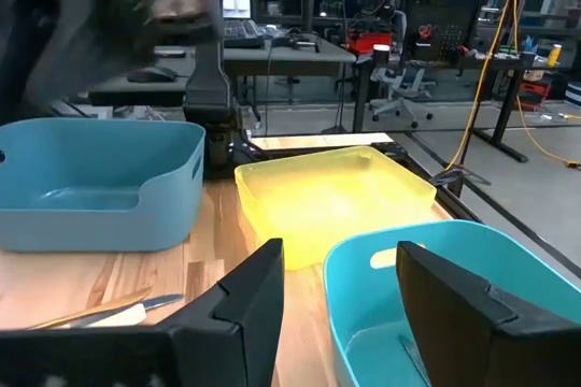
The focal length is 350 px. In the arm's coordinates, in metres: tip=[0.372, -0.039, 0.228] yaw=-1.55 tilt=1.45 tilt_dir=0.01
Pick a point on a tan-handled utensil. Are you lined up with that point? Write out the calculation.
Tan-handled utensil: pixel (133, 297)
Spot straight below the gripper: below the picture
Error right in the picture ≈ -0.203 m
Error up in the picture ≈ 0.201 m
Picture right, in the arm's axes = (cos(yaw), sin(yaw)) = (cos(-1.55), sin(-1.55)) = (0.021, -1.000)
Picture up, in the arm's axes = (-sin(yaw), cos(yaw)) = (1.000, 0.021)
Move = error right · picture right + error up · picture up = -0.203 · (0.021, -1.000) + 0.201 · (1.000, 0.021) = (0.197, 0.207) m
Goal = tip + move = (0.372, -0.039) + (0.197, 0.207) = (0.569, 0.168) m
Distance to move = √(0.197² + 0.207²) = 0.286 m
Lined up (within 0.02 m)? 0.286 ≥ 0.02, so no
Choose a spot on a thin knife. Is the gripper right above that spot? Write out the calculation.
Thin knife: pixel (160, 301)
Spot straight below the gripper: below the picture
Error right in the picture ≈ -0.171 m
Error up in the picture ≈ 0.197 m
Picture right, in the arm's axes = (cos(yaw), sin(yaw)) = (cos(-1.55), sin(-1.55)) = (0.021, -1.000)
Picture up, in the arm's axes = (-sin(yaw), cos(yaw)) = (1.000, 0.021)
Move = error right · picture right + error up · picture up = -0.171 · (0.021, -1.000) + 0.197 · (1.000, 0.021) = (0.193, 0.175) m
Goal = tip + move = (0.372, -0.039) + (0.193, 0.175) = (0.565, 0.136) m
Distance to move = √(0.193² + 0.175²) = 0.261 m
Lined up (within 0.02 m)? 0.261 ≥ 0.02, so no
